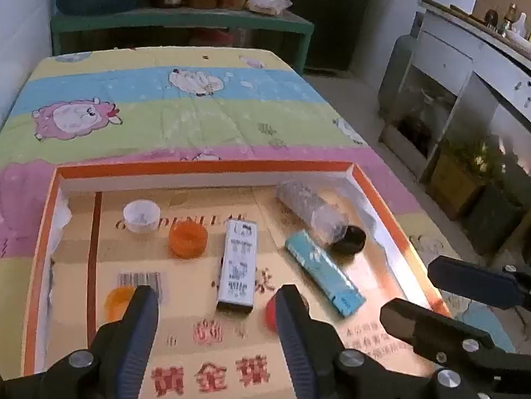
Query: If the white cap located at (141, 216) were nudged away from the picture's centre line, which way would it travel, right or left?
Result: Left
Query: Which side of the frame, right or left, is free of the white cap located at (141, 216)?
Result: Right
